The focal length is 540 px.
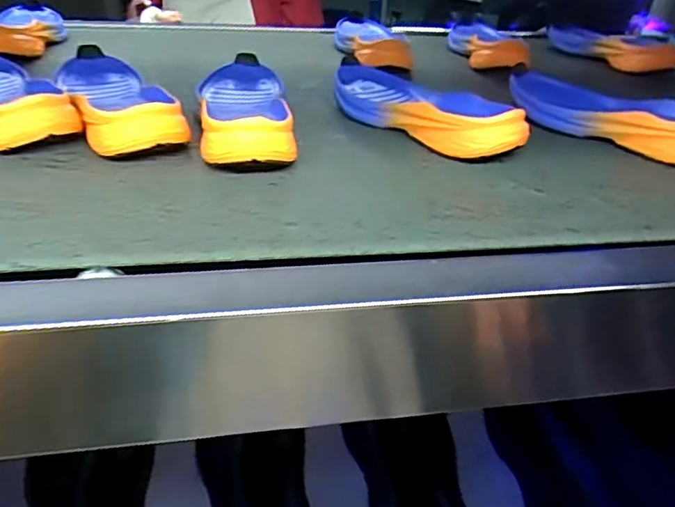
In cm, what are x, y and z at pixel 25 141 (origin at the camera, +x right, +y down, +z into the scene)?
(-25.2, -9.1, 44.0)

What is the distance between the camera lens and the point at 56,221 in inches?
14.29

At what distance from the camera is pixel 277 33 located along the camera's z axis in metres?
0.886

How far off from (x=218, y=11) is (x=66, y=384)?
3.199 ft

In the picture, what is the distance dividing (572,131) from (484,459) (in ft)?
1.386

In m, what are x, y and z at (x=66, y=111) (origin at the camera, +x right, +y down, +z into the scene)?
(-0.229, -0.120, 0.460)

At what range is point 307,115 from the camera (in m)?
0.582

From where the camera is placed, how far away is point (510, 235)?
37.6 centimetres

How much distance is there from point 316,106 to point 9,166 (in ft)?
1.026

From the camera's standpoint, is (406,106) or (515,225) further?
(406,106)

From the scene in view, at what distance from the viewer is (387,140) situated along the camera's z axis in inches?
20.88

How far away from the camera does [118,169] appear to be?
43.6cm

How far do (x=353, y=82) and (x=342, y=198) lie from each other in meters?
0.258

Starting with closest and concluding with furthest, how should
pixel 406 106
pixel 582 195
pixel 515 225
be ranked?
pixel 515 225, pixel 582 195, pixel 406 106

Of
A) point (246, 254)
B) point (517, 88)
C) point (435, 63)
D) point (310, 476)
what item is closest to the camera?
point (246, 254)

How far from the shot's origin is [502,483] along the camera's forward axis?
69.5 cm

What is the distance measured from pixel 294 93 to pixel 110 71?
202 mm

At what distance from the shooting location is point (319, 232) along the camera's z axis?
0.365 m

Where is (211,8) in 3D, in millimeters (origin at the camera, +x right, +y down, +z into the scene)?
(-301, -584, 1300)

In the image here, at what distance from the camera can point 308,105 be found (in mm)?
611

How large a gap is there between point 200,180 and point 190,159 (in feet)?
0.133

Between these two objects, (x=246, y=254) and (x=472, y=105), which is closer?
(x=246, y=254)
